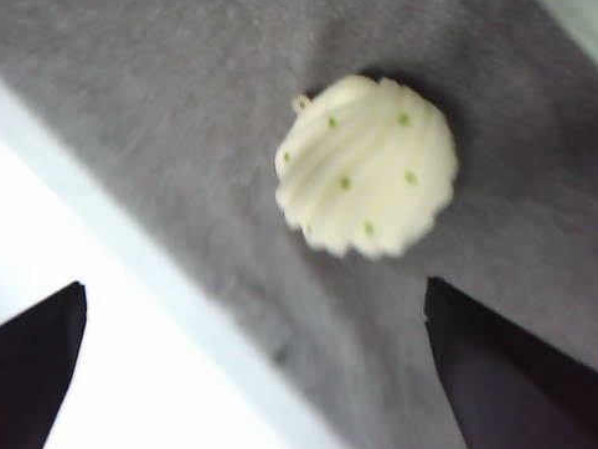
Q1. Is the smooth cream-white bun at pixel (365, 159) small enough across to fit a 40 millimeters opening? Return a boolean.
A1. False

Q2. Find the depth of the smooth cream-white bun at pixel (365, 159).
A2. Looks like 167 millimeters.

